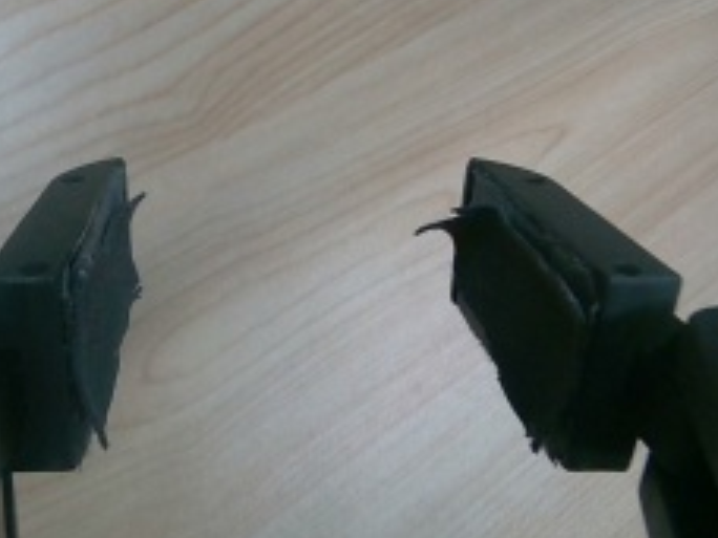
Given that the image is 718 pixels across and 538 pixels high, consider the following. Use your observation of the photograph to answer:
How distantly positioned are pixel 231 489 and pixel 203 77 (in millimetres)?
110

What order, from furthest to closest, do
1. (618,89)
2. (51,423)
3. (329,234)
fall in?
(618,89) → (329,234) → (51,423)

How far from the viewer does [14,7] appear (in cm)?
16.7

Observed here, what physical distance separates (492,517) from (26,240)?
6.08 inches

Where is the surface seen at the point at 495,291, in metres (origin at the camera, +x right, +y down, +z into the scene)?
(0.019, 0.003, 0.102)

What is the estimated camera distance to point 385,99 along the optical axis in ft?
0.679

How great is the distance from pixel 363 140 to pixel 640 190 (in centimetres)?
9.7

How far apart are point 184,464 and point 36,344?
98 millimetres

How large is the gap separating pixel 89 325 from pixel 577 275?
0.059 meters

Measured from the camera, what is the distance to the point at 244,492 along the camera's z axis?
6.67 inches

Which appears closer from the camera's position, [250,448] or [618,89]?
[250,448]

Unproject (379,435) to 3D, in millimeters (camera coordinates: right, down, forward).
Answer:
(5, 44, 186)

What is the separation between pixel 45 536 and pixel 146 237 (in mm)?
74

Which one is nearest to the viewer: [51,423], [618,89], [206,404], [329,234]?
[51,423]

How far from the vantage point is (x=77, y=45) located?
172 mm

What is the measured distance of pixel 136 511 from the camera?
0.158 metres

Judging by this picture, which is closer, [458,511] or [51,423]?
[51,423]

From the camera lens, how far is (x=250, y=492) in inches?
6.70

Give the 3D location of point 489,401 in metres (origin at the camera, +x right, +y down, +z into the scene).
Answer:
(0.035, 0.037, 0.201)

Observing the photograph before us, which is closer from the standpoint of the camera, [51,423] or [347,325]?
[51,423]

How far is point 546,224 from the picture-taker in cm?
9.3

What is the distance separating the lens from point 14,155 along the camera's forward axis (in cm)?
16.0

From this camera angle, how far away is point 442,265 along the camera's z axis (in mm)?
204
